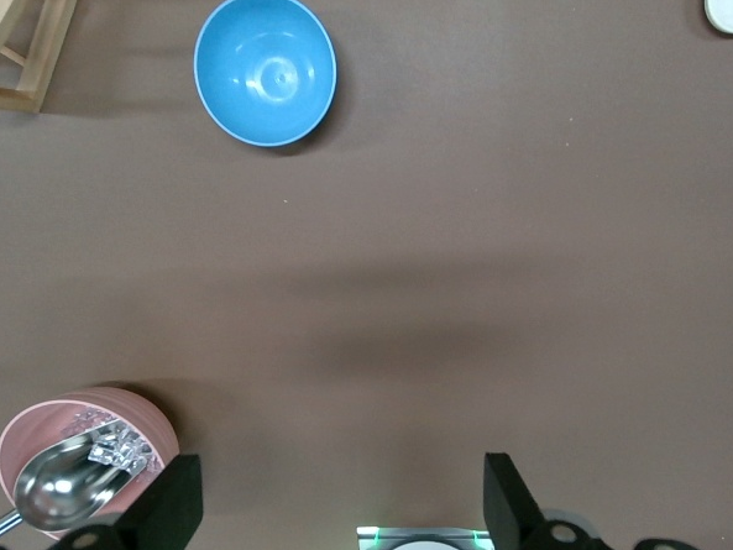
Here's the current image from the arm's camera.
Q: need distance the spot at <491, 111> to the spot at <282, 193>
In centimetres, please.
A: 23.7 cm
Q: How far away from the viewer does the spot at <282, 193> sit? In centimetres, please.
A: 53.0 cm
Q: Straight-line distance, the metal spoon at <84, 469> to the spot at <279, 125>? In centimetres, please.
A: 48.1 cm
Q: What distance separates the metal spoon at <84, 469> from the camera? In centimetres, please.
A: 59.0 cm
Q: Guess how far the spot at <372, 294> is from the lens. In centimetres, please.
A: 55.0 cm
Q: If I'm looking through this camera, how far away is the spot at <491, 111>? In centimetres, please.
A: 49.0 cm
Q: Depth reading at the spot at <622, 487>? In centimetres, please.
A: 58.7 cm
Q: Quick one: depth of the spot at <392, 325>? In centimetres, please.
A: 55.8 cm
